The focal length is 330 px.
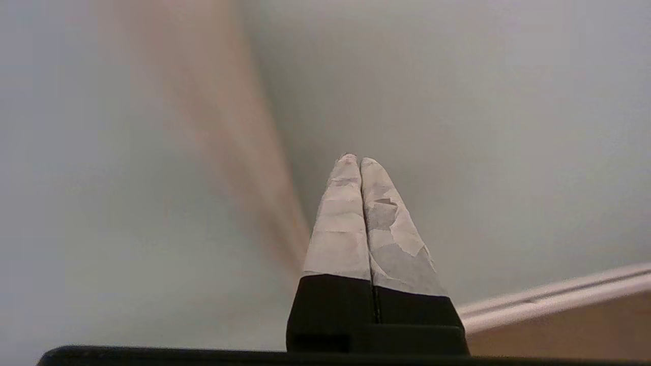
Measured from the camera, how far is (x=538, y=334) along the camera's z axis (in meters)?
0.82

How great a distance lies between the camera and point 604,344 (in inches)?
31.61

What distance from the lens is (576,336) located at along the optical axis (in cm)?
81.7

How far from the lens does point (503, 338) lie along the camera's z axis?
813 mm

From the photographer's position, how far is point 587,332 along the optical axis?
820mm
